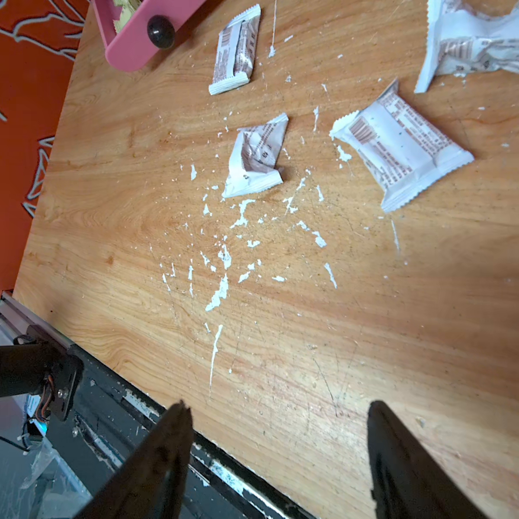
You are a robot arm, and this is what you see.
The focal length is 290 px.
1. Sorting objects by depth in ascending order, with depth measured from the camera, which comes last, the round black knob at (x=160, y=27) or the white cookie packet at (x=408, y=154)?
The round black knob.
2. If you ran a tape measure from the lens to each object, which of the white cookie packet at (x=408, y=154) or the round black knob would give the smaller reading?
The white cookie packet.
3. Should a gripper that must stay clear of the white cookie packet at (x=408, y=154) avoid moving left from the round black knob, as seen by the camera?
No.
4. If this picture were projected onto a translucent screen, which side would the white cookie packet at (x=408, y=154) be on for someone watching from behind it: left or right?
Left.
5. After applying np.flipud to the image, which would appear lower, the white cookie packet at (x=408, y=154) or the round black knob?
The round black knob.
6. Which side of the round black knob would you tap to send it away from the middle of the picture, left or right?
Right.
